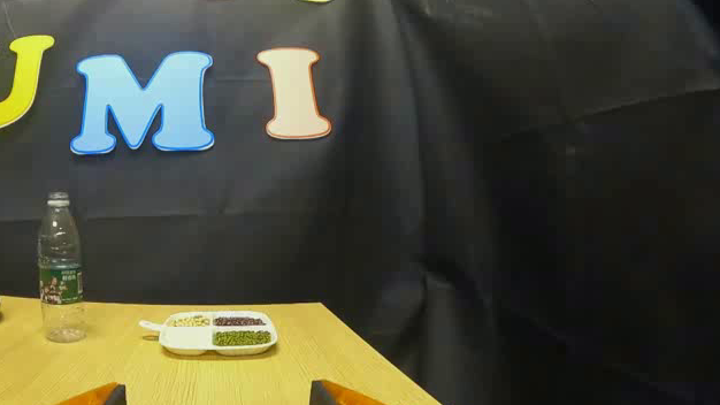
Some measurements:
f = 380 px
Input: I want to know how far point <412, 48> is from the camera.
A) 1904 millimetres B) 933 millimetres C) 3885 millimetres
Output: B
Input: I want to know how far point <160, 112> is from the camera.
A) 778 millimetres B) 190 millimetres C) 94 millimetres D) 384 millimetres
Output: A
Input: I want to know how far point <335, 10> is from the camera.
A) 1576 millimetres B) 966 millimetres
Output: B
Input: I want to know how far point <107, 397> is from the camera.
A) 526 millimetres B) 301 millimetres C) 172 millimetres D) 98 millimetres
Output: D
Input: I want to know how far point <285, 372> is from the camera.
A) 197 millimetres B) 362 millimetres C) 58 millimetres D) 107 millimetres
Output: B
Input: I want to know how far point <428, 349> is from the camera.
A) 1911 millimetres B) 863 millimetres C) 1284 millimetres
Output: B
